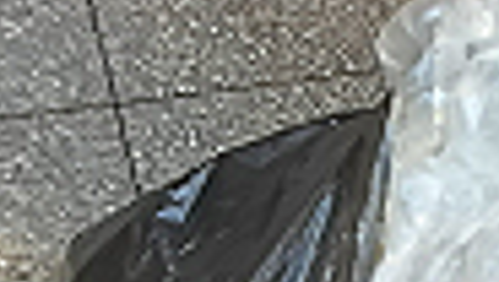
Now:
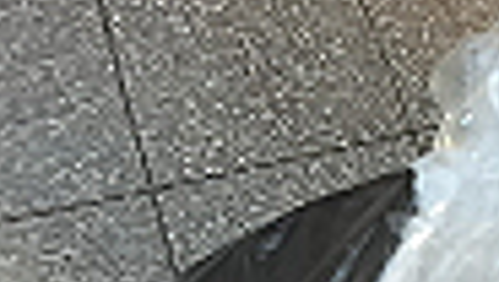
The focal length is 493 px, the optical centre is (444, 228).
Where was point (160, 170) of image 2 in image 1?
[126, 84]
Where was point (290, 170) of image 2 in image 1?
[268, 96]
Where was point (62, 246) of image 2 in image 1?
[12, 155]
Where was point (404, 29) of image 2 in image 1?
out of view
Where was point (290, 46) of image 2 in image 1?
out of view
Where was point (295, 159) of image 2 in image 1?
[274, 85]
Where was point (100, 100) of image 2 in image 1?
[63, 7]
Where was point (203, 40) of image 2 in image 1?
out of view
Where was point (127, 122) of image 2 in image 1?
[91, 31]
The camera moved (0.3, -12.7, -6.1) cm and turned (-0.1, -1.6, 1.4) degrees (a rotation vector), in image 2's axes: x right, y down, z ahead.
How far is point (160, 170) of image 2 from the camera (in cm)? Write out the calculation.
In image 1: (126, 84)
Lens distortion: small
Corrected for the turn = (126, 84) rotated by (0.1, 1.6, -1.4) degrees = (142, 93)
Shift in y = 93 - 170 = -77 px
Pixels from centre = 93 - 228 = -135 px
Depth = (focal length * move down - pixels from centre * move ahead) / shift = (493 * (-12.7) - (-135) * (-6.1)) / (-77) = (-6261.1 - 823.5) / (-77) = -7084.6 / (-77) = 92.0 cm
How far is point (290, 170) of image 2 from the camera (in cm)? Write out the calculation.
In image 1: (268, 96)
Lens distortion: small
Corrected for the turn = (268, 96) rotated by (0.1, 1.6, -1.4) degrees = (280, 100)
Shift in y = 100 - 170 = -70 px
Pixels from centre = 100 - 228 = -128 px
Depth = (focal length * move down - pixels from centre * move ahead) / shift = (493 * (-12.7) - (-128) * (-6.1)) / (-70) = (-6261.1 - 780.8) / (-70) = -7041.9 / (-70) = 100.6 cm
